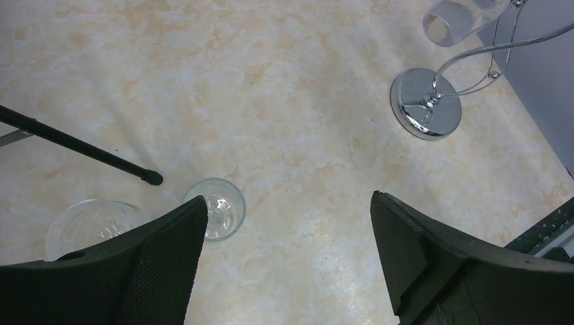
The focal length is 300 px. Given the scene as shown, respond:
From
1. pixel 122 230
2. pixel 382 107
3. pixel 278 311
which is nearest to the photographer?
pixel 122 230

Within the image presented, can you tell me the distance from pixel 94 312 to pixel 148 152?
0.394 m

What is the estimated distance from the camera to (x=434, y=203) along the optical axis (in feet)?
1.664

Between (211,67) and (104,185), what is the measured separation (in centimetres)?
24.0

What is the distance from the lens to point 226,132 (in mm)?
458

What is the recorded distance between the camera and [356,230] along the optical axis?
0.460 meters

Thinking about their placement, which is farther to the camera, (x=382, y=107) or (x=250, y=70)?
(x=382, y=107)

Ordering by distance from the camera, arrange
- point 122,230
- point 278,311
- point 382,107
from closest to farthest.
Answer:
point 122,230
point 278,311
point 382,107

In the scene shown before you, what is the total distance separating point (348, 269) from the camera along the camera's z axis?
439mm

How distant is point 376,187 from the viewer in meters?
0.490

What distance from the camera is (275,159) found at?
18.25 inches

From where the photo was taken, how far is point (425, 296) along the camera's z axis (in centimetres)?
9.0

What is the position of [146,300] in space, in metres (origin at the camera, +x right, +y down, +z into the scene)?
(-0.040, 0.039, 0.085)

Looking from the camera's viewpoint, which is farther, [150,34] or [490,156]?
[490,156]

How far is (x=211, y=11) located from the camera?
0.517 m

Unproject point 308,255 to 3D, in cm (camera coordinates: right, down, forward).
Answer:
(3.1, 13.6, 43.1)

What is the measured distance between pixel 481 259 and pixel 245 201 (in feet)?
1.264

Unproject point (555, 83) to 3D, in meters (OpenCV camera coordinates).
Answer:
(0.589, -0.172, 0.629)

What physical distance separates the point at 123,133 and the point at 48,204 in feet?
0.414

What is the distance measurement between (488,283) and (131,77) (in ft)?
1.646

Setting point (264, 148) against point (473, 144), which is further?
point (473, 144)

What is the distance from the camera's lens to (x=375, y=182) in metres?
0.493

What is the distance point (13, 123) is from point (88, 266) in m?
0.287
